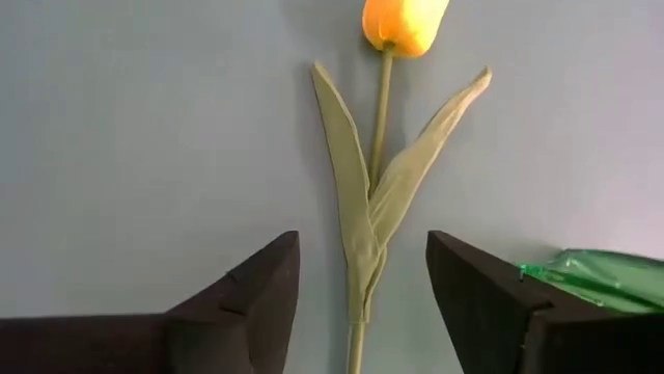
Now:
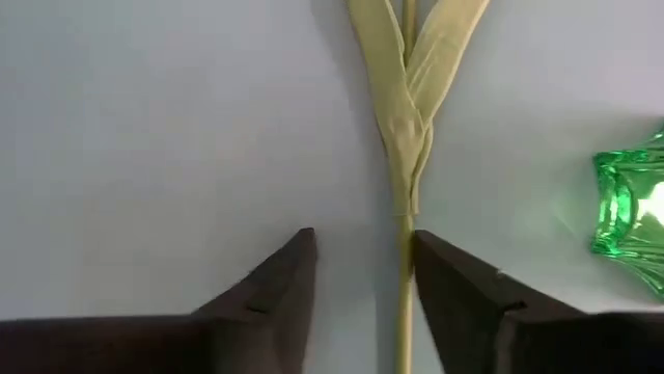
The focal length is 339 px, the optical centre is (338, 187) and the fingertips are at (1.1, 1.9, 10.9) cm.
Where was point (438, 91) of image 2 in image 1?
[392, 223]
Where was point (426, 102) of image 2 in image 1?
[383, 230]
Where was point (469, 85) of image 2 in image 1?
[417, 217]
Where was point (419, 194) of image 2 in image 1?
[371, 307]
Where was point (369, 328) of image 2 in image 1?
out of view
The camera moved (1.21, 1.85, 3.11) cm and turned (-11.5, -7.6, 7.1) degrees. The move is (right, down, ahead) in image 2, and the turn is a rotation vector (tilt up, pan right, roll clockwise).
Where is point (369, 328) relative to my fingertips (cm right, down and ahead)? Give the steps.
In image 1: out of view, so can't triangulate
Depth ~ 10.5 cm
Right of the camera = (x - centre x) * depth / focal length = (369 - 338) * 10.5 / 339 = 1.0 cm
Down from the camera = (y - centre y) * depth / focal length = (328 - 187) * 10.5 / 339 = 4.4 cm
From the fingertips = (right, down, depth) - fingertips = (1.0, 4.4, 10.5) - (1.1, 1.9, 10.9) = (-0.1, 2.5, -0.4) cm
Between the fingers? no
